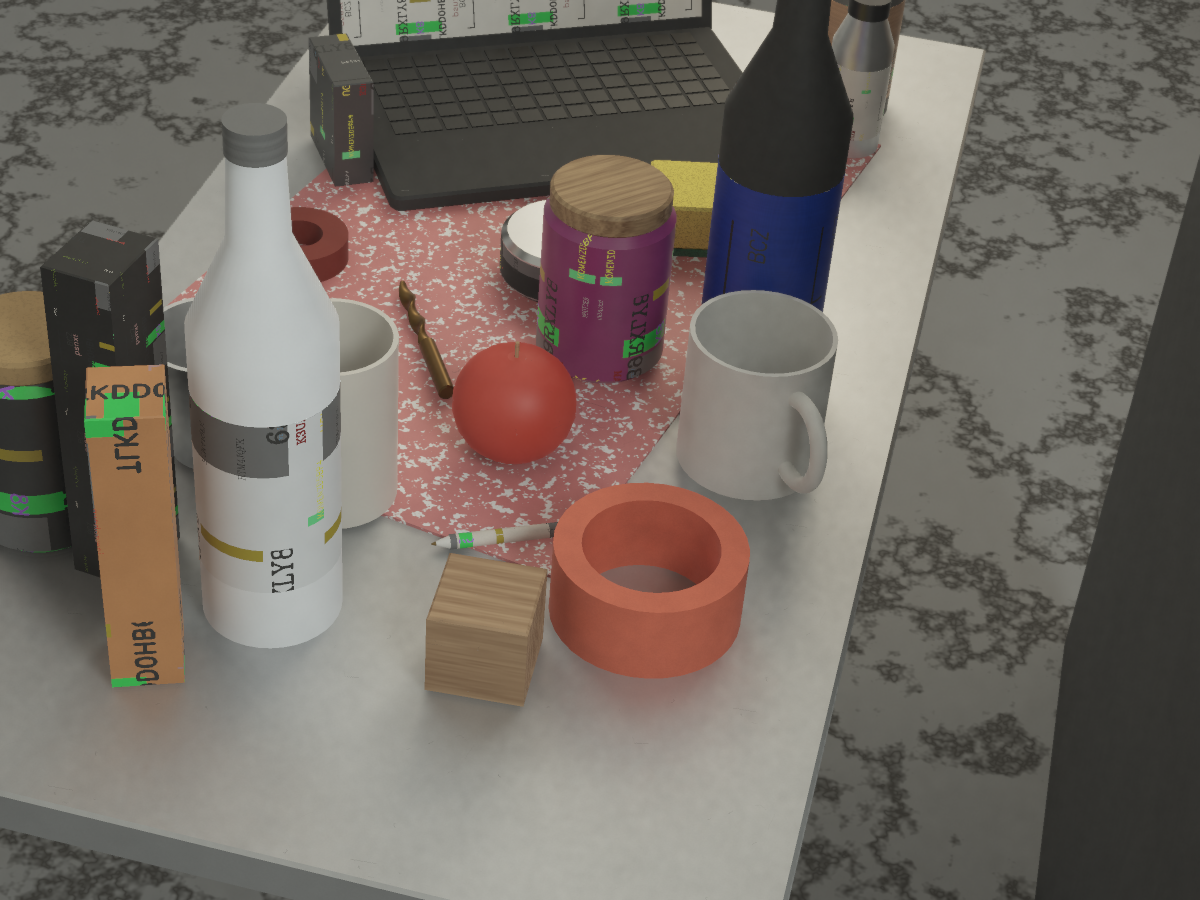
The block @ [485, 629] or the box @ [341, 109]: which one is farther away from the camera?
The box
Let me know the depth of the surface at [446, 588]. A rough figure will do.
1.1 m
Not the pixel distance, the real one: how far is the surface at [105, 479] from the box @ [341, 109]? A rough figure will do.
0.5 m
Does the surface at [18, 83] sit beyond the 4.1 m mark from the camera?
Nope
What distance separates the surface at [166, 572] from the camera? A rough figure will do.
1.1 m
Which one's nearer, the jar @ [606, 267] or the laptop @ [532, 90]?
The jar
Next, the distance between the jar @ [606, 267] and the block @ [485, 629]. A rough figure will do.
0.3 m
